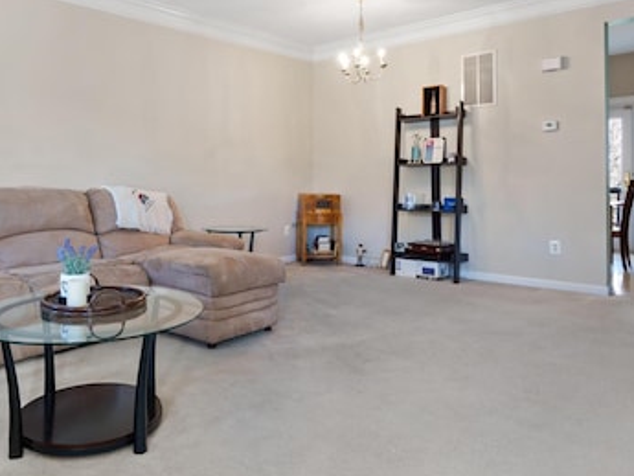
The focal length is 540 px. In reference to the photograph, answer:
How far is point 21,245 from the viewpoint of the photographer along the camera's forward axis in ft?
11.3

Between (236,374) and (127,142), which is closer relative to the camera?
(236,374)

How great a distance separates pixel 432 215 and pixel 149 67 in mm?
3256

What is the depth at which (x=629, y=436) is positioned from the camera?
2.38m

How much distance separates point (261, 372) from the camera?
286cm

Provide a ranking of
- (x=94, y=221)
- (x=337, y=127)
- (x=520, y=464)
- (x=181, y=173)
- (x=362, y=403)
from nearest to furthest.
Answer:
(x=520, y=464)
(x=362, y=403)
(x=94, y=221)
(x=181, y=173)
(x=337, y=127)

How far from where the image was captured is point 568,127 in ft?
17.0

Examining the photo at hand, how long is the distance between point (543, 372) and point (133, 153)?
3.51 meters

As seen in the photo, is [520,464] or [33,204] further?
[33,204]

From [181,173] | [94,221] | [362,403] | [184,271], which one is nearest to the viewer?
[362,403]

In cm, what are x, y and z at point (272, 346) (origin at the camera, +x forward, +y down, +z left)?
(330, 63, 28)

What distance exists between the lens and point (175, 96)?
503cm

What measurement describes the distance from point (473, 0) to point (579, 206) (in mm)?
2064

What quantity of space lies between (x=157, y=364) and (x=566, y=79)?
4333mm

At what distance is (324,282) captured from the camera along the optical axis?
534 cm

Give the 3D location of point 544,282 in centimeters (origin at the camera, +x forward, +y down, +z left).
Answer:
(541, 37, -202)

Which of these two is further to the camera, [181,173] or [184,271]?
[181,173]

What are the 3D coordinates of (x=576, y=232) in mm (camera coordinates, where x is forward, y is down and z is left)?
(5200, -79, -2213)

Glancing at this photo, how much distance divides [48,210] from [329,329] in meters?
2.15

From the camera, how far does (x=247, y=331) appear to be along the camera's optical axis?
3.39m

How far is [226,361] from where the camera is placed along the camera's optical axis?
3.00m

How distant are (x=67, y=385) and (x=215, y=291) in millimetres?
955

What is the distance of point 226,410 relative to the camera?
2380mm
